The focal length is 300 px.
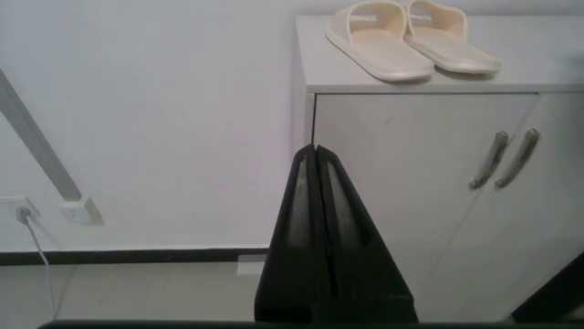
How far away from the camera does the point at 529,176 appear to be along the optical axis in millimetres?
314

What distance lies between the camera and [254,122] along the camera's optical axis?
49.3 cm

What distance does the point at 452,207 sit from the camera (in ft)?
1.108

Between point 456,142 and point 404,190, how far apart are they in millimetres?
70

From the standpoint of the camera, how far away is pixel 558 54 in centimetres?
30.0

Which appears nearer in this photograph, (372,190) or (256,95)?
(372,190)

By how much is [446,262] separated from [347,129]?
292 mm

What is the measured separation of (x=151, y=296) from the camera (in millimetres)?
672

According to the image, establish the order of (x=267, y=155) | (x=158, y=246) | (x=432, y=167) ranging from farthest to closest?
(x=158, y=246)
(x=267, y=155)
(x=432, y=167)

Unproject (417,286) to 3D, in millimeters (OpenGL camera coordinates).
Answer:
(203, -186, -466)

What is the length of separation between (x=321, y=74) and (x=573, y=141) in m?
0.264

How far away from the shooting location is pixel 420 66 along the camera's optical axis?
0.754 feet

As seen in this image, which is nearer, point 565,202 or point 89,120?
point 565,202

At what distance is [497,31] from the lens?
349 millimetres

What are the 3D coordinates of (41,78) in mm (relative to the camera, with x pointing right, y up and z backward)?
(-364, 134, -434)

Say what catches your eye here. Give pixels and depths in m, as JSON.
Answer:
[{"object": "doors", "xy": [411, 183], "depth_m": 0.306}]

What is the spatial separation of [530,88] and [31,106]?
0.643 meters

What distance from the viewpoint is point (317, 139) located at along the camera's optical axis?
258 millimetres
